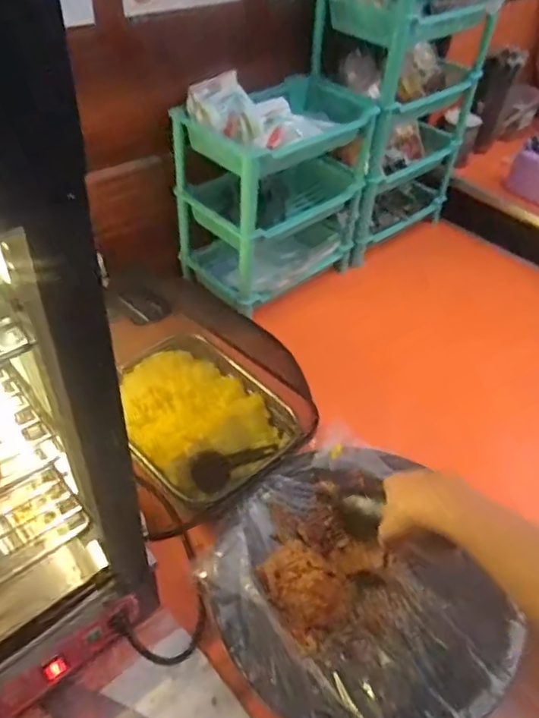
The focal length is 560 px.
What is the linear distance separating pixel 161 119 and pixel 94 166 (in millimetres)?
148

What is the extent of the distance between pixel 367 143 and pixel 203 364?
506 mm

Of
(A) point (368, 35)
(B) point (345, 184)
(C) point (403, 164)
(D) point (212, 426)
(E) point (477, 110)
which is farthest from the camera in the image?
(E) point (477, 110)

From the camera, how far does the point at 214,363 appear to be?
89.3cm

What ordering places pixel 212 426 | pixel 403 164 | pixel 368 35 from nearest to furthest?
1. pixel 212 426
2. pixel 368 35
3. pixel 403 164

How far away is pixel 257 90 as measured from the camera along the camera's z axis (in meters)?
1.018

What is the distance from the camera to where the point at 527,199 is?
4.110ft

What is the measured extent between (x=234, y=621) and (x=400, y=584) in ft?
0.657

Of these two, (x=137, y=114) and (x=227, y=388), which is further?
(x=137, y=114)

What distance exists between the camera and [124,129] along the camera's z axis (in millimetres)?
982

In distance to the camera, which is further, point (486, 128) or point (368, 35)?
point (486, 128)

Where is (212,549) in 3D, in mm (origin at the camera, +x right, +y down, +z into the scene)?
(-68, 226, 659)

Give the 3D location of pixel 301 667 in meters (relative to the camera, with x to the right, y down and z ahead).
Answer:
(0.034, 0.323, 0.580)

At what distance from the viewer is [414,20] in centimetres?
87.8

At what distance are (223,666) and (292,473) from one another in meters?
0.240

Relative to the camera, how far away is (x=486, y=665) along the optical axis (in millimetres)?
566

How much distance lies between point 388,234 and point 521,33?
0.679 m

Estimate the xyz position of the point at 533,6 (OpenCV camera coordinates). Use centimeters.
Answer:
(63.5, -84.9, 133.7)

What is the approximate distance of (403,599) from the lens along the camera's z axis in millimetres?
643

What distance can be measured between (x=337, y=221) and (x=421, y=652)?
85.3 centimetres

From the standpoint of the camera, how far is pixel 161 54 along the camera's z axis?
0.931 metres

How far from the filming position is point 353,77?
101.2 cm
